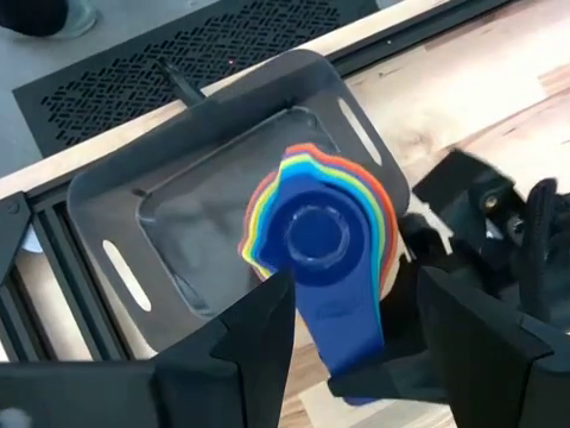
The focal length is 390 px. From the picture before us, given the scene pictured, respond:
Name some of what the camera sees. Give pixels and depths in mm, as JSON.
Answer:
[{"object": "basket", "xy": [176, 226], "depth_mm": 333}, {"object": "nested measuring cups", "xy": [323, 232], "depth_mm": 189}]

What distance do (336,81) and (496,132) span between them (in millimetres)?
154

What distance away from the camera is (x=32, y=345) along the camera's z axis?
12.26 inches

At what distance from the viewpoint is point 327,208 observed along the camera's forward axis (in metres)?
0.19

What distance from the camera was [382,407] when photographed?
0.31 metres

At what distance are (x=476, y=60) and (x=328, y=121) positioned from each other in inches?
6.02

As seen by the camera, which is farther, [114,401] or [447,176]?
[447,176]

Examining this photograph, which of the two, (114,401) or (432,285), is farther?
(432,285)

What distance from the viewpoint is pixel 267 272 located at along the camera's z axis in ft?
0.66

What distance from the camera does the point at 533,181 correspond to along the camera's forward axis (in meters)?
0.33

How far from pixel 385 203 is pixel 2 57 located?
1.33 m

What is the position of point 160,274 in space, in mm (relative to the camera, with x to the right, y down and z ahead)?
(-102, 50, 329)

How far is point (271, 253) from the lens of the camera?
194mm

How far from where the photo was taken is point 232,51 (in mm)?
636

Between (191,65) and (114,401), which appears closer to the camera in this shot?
(114,401)

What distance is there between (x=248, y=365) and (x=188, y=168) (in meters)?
0.29

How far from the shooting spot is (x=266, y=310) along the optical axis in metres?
0.08

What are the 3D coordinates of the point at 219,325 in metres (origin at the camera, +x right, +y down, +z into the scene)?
(-0.012, 0.021, 0.072)
